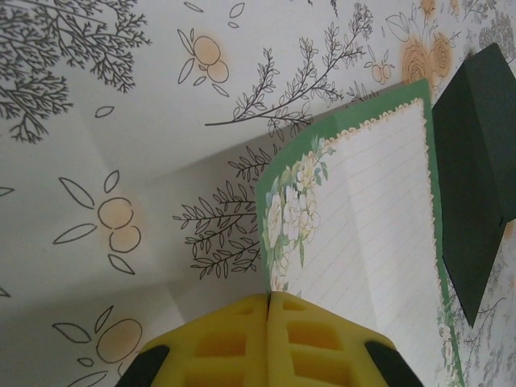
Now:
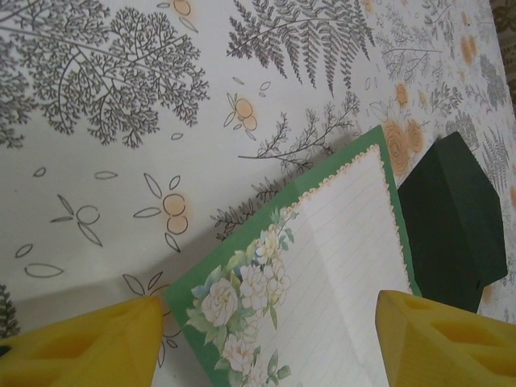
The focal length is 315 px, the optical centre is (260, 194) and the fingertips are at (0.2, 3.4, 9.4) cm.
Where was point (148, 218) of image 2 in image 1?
[78, 239]
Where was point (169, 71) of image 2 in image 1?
[73, 4]
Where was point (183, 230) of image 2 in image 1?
[135, 244]
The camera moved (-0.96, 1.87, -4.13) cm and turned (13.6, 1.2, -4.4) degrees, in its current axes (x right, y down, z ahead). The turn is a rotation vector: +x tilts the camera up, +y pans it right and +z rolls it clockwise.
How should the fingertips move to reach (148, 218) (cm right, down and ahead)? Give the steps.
In image 1: (78, 239)
Lens distortion: small
Corrected for the turn = (78, 239) rotated by (-13.6, -1.2, 4.4) degrees = (52, 305)
Disparity in x = 52 - 148 = -96 px
Pixels from centre = 52 - 260 = -208 px
Depth = (focal length * move right - pixels from centre * move ahead) / disparity = (315 * (-0.96) - (-208) * (-4.13)) / (-96) = (-302.4 - 859.04) / (-96) = -1161.44 / (-96) = 12.1 cm
Right of the camera = (x - centre x) * depth / focal length = (148 - 260) * 12.1 / 315 = -4.3 cm
Down from the camera = (y - centre y) * depth / focal length = (218 - 194) * 12.1 / 315 = 0.9 cm
From the fingertips = (right, down, depth) - fingertips = (-4.3, 0.9, 12.1) - (0.2, 3.4, 9.4) = (-4.5, -2.5, 2.7) cm
If I closed now, would that point be between the fingertips? no
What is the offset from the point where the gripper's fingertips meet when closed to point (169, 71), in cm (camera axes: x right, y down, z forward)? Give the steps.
In image 1: (73, 4)
Lens distortion: small
Corrected for the turn = (73, 4) rotated by (-13.6, -1.2, 4.4) degrees = (96, 81)
Disparity in x = 96 - 169 = -73 px
Pixels from centre = 96 - 260 = -164 px
Depth = (focal length * move right - pixels from centre * move ahead) / disparity = (315 * (-0.96) - (-164) * (-4.13)) / (-73) = (-302.4 - 677.32) / (-73) = -979.72 / (-73) = 13.4 cm
Right of the camera = (x - centre x) * depth / focal length = (169 - 260) * 13.4 / 315 = -3.9 cm
Down from the camera = (y - centre y) * depth / focal length = (71 - 194) * 13.4 / 315 = -5.2 cm
From the fingertips = (right, down, depth) - fingertips = (-3.9, -5.2, 13.4) - (0.2, 3.4, 9.4) = (-4.1, -8.6, 4.0) cm
If I closed now, would that point be between the fingertips? no
